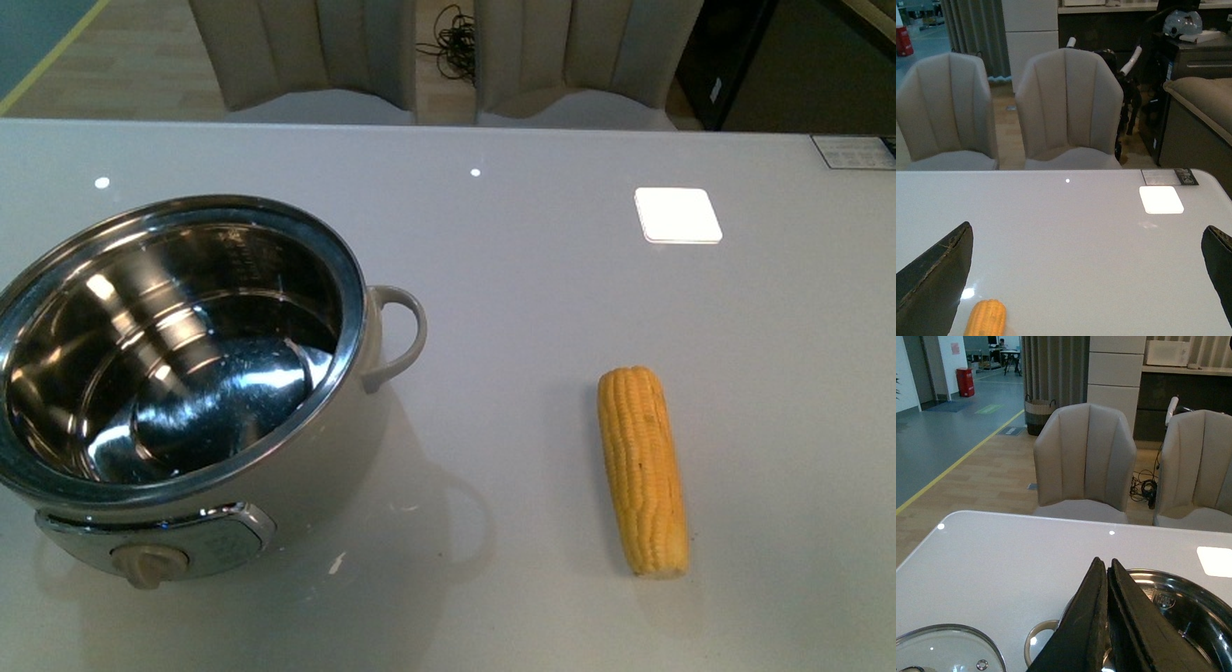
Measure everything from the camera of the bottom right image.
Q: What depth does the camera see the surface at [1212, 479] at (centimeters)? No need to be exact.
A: 131 cm
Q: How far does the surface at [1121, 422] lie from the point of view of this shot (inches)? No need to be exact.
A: 50 in
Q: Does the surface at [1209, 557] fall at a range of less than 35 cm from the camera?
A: no
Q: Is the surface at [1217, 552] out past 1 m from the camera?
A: no
